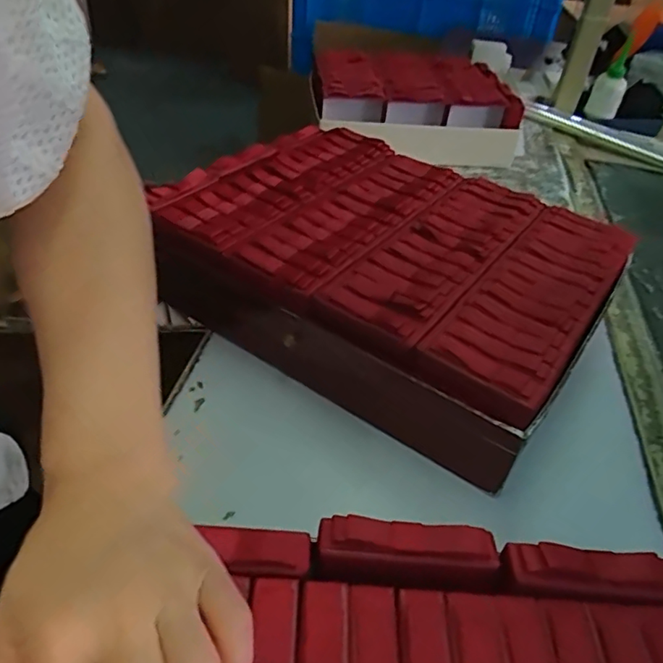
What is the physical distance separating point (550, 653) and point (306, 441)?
0.279 m

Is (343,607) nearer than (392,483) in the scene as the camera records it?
Yes

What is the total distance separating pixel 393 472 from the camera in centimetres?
45.5

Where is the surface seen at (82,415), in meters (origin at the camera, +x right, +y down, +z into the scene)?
(-0.109, 0.037, 0.245)

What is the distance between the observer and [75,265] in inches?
10.44

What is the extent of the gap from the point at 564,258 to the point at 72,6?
16.02 inches

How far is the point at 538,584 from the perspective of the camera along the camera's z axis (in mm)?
267

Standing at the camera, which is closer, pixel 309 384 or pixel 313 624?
pixel 313 624

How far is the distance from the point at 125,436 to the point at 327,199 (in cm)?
35.6

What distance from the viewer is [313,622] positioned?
0.250 m

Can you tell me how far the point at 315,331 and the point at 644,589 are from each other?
0.266 metres

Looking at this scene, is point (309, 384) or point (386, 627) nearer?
point (386, 627)

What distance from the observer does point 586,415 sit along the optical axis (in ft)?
1.537

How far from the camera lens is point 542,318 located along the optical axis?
0.421 m

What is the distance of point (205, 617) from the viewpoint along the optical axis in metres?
0.201

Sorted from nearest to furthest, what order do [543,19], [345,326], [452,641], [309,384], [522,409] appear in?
1. [452,641]
2. [522,409]
3. [345,326]
4. [309,384]
5. [543,19]

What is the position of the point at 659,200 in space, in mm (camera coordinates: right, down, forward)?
(547, -219, 931)

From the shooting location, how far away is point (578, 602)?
26.2 centimetres

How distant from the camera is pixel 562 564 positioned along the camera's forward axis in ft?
0.892

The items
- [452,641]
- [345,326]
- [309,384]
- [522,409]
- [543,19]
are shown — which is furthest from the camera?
[543,19]

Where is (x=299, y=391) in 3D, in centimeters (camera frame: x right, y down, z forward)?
(-2.8, 5.3, 48.9)

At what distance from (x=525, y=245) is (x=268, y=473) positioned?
1.009 feet

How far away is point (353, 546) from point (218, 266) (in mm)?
279
